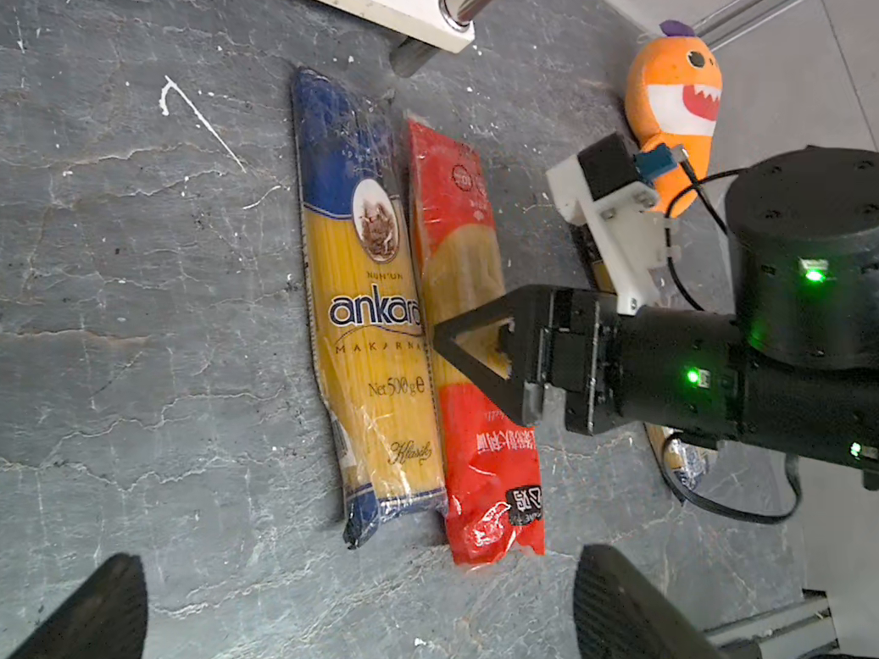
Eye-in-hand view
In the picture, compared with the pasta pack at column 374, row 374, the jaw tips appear lower.
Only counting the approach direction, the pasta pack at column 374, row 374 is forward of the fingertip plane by 8 in.
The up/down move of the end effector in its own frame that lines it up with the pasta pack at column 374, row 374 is 5 in down.
